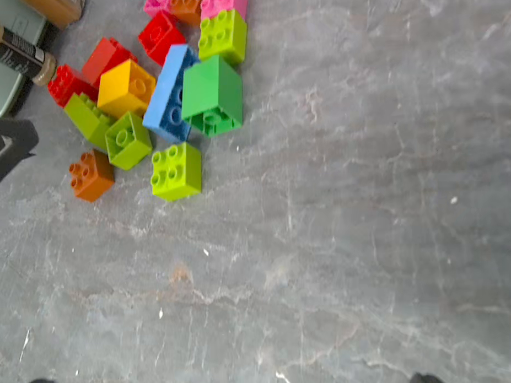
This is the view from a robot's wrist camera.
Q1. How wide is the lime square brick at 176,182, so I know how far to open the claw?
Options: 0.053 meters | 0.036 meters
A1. 0.036 meters

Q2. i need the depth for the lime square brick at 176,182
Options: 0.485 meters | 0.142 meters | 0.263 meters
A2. 0.263 meters

